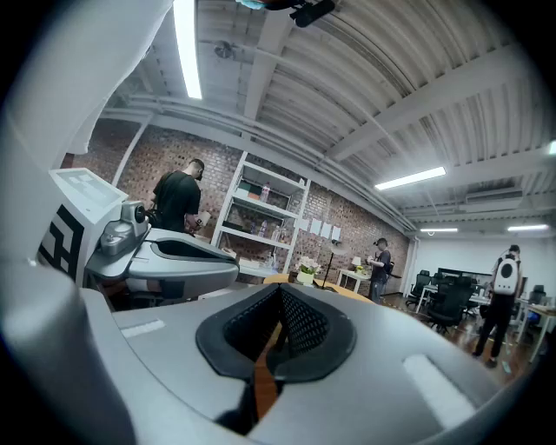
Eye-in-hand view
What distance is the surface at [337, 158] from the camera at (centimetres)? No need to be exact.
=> 204 cm, roughly.
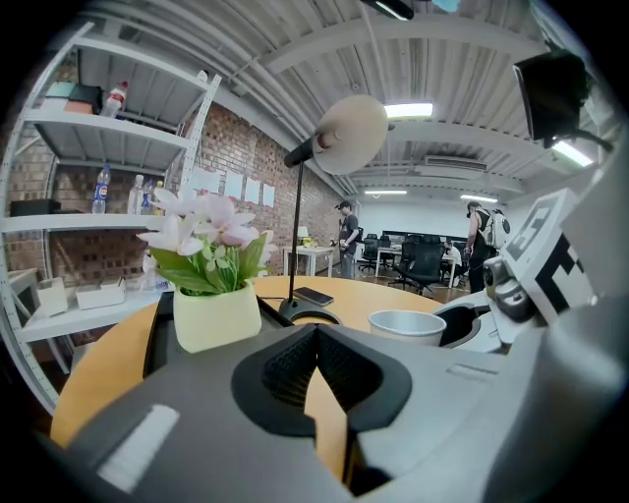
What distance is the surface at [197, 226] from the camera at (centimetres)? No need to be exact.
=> 11 cm, roughly.
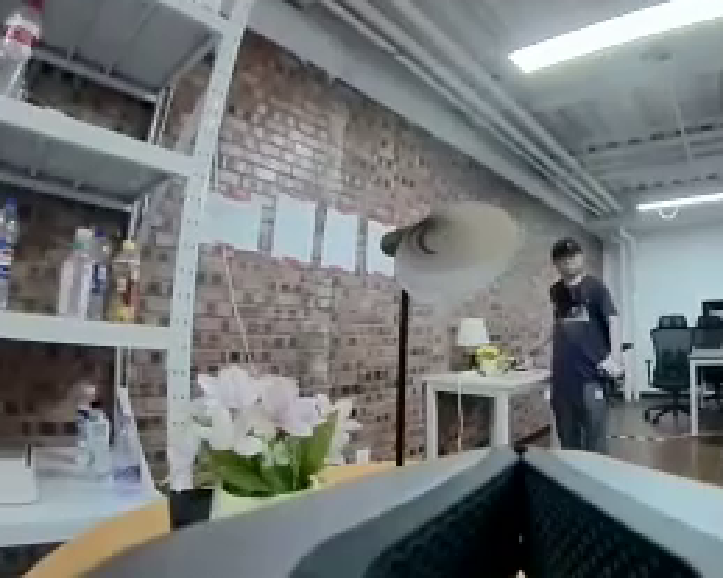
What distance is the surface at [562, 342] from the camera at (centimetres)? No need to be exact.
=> 212 cm, roughly.
